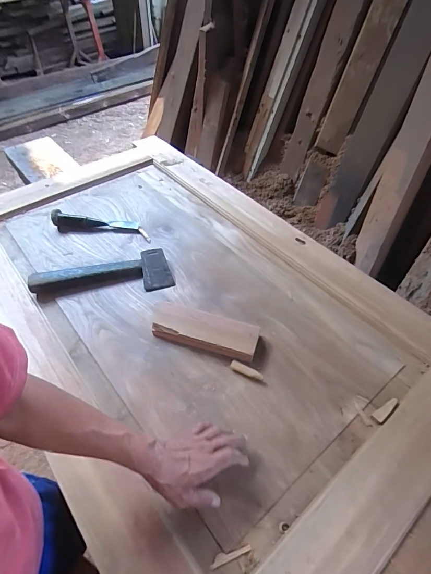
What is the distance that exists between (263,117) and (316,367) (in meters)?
1.068

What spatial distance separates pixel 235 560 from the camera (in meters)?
0.501

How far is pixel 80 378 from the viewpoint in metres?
0.689

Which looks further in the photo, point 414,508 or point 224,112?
point 224,112

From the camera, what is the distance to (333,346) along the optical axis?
74.5 centimetres

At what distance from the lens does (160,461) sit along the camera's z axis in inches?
19.26

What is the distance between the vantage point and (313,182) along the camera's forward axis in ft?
4.228

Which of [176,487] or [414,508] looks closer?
[176,487]

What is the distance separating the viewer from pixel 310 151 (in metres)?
1.264

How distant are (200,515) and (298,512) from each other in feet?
0.510

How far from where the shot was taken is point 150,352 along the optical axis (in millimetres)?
721

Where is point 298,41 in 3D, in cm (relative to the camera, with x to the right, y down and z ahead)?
(29.9, -88.9, 123.1)

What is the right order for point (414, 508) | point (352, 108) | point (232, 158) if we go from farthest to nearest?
point (232, 158), point (352, 108), point (414, 508)

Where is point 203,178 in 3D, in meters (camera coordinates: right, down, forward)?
(-0.040, -0.365, 1.146)

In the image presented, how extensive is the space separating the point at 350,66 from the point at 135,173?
78.9cm

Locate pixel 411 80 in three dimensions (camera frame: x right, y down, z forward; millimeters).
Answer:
(556, -587, 966)

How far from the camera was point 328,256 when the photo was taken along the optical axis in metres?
0.925

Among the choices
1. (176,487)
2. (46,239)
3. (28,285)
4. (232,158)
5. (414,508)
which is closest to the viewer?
(176,487)

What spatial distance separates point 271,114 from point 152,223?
2.380 ft

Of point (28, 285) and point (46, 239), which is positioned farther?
point (46, 239)

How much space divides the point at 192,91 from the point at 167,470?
163.3 cm

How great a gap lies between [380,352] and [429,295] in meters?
0.362

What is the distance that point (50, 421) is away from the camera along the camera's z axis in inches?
16.74
